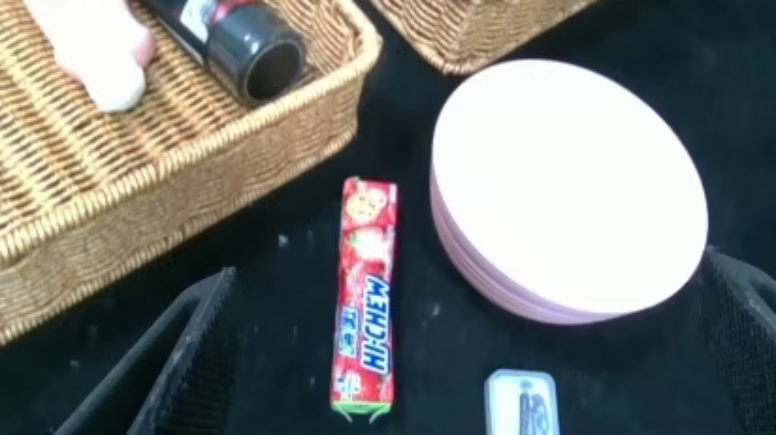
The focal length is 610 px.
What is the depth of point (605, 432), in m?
0.326
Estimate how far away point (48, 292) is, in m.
0.265
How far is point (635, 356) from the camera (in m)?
0.351
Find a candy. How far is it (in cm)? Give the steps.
Pixel: (362, 294)
Edges: (339, 298), (390, 299)
Apparent size = sqrt((390 - 339)**2 + (299 - 298)**2) = 51 px
Actual size ~ 2.5 cm
Depth = focal length * actual size / apparent size = 610 * 2.5 / 51 = 29.9 cm
